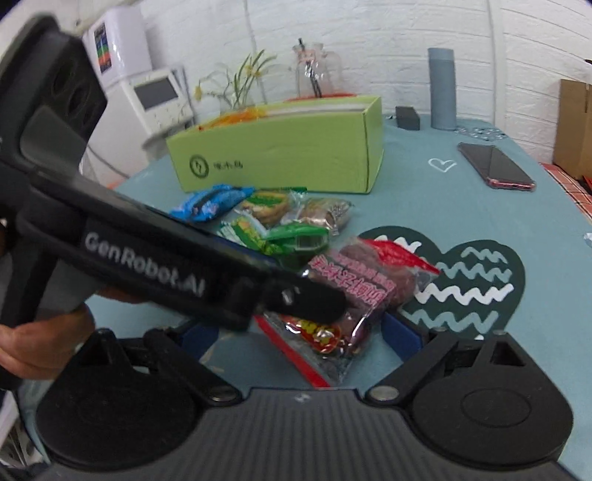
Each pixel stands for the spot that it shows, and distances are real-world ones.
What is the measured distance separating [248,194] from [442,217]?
0.22 metres

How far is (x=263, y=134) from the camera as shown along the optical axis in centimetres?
29.2

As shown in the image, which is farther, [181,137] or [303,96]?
[303,96]

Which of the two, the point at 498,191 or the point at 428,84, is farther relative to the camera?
the point at 428,84

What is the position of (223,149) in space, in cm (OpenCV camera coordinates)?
(-10.3, -12.3, 32.3)

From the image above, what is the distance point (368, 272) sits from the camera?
0.16m

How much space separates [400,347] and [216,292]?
0.290ft

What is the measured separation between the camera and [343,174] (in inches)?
11.43

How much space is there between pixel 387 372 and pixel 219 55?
3.087 feet

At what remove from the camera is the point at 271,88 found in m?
0.73

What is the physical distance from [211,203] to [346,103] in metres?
0.26

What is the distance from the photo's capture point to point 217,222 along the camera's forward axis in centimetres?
29.8

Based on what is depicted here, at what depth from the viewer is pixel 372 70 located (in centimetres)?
61.2

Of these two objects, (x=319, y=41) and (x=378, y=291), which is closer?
(x=378, y=291)

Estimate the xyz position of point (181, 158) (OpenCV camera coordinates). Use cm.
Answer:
(-17.8, -12.7, 35.5)

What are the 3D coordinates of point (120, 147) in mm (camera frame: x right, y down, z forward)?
(-629, -339, 743)

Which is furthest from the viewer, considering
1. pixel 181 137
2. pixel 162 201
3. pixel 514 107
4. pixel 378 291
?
pixel 514 107

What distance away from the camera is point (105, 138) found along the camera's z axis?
743 millimetres

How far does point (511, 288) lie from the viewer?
0.16m

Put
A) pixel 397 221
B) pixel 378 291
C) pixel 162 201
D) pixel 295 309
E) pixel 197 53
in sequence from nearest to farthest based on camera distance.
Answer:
pixel 295 309
pixel 378 291
pixel 397 221
pixel 162 201
pixel 197 53

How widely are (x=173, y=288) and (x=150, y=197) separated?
1.444 feet

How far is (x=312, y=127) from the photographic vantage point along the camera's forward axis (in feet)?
0.88

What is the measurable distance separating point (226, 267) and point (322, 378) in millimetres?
94
